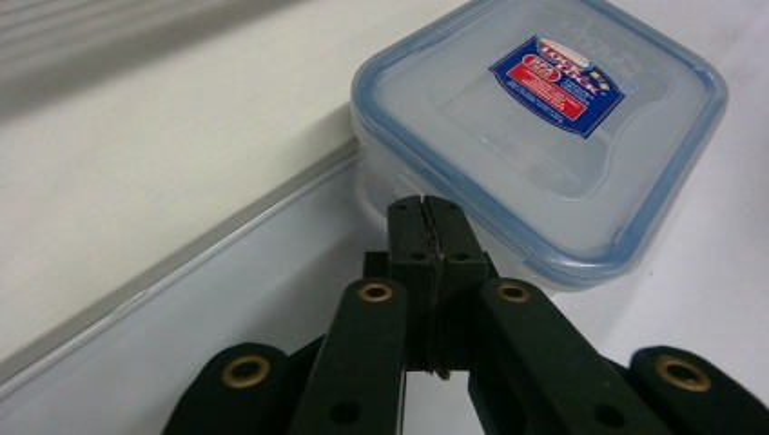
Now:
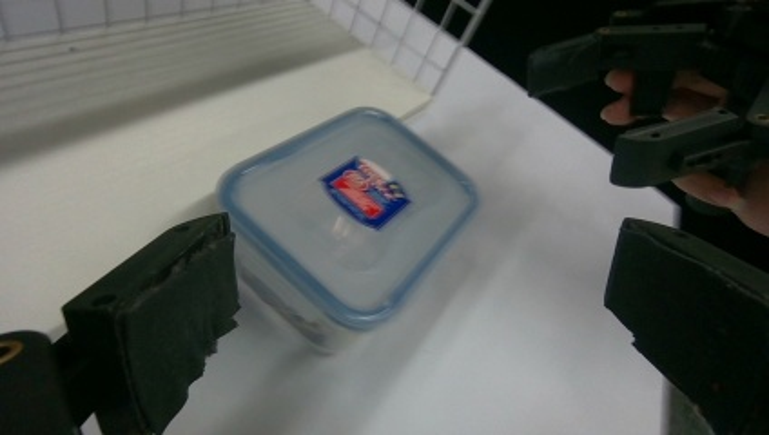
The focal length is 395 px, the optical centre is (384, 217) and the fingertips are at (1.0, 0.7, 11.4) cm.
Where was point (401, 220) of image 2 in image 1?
[617, 121]
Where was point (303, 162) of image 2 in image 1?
[463, 47]
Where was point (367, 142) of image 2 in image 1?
[545, 17]
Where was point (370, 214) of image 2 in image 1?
[571, 114]
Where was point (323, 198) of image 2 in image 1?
[500, 94]
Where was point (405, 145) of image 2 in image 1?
[599, 20]
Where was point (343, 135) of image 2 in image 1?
[510, 10]
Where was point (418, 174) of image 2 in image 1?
[626, 58]
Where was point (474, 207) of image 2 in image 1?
[721, 100]
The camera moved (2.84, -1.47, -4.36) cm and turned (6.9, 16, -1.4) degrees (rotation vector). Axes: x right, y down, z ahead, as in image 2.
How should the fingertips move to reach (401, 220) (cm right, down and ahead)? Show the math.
In image 1: (617, 121)
Lens distortion: small
Corrected for the turn = (617, 121) rotated by (-6.9, -16, 1.4) degrees = (485, 182)
Parallax in x = 485 - 401 = 84 px
Pixels from centre = 485 - 384 = 101 px
Depth = (focal length * move right - pixels from centre * move ahead) / parallax = (395 * 2.84 - 101 * (-4.36)) / 84 = (1121.8 - (-440.36)) / 84 = 1562.16 / 84 = 18.6 cm
Right of the camera = (x - centre x) * depth / focal length = (401 - 384) * 18.6 / 395 = 0.8 cm
Down from the camera = (y - centre y) * depth / focal length = (220 - 217) * 18.6 / 395 = 0.1 cm
Offset = (right, down, depth) - fingertips = (0.8, 0.1, 18.6) - (1.0, 0.7, 11.4) = (-0.2, -0.6, 7.2) cm
Would closing now pinch that exact spot? no
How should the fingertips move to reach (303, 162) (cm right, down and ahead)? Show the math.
In image 1: (463, 47)
Lens distortion: small
Corrected for the turn = (463, 47) rotated by (-6.9, -16, 1.4) degrees = (354, 104)
Parallax in y = 104 - 162 = -58 px
Pixels from centre = 104 - 217 = -113 px
Depth = (focal length * move down - pixels from centre * move ahead) / parallax = (395 * (-1.47) - (-113) * (-4.36)) / (-58) = (-580.65 - 492.68) / (-58) = -1073.33 / (-58) = 18.5 cm
Right of the camera = (x - centre x) * depth / focal length = (303 - 384) * 18.5 / 395 = -3.8 cm
Down from the camera = (y - centre y) * depth / focal length = (162 - 217) * 18.5 / 395 = -2.6 cm
Offset = (right, down, depth) - fingertips = (-3.8, -2.6, 18.5) - (1.0, 0.7, 11.4) = (-4.8, -3.3, 7.1) cm
Would closing now pinch that exact spot? no
